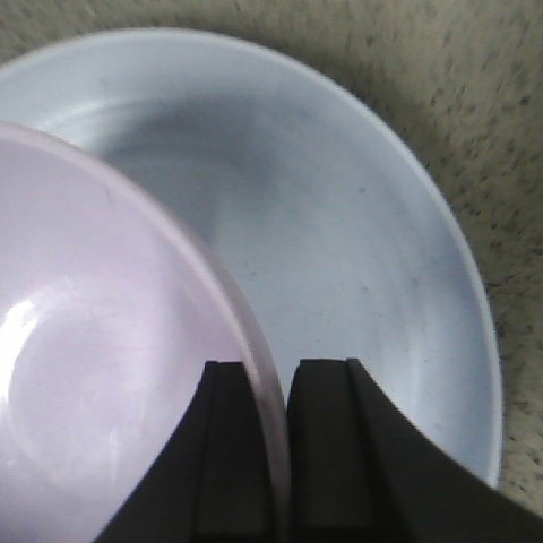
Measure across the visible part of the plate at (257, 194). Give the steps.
Actual size ~ 17.1 cm
Endpoints: (64, 42), (500, 386)
Size in the image = sqrt((500 - 64)**2 + (386 - 42)**2) = 555 px
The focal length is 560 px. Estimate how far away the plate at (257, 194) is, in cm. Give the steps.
Depth = focal length * actual size / size in the image = 560 * 17.1 / 555 = 17.3 cm
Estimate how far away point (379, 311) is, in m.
0.18
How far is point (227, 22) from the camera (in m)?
0.21
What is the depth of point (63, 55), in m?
0.19
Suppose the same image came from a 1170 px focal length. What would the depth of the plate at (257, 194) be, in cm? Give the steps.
Depth = focal length * actual size / size in the image = 1170 * 17.1 / 555 = 36.0 cm
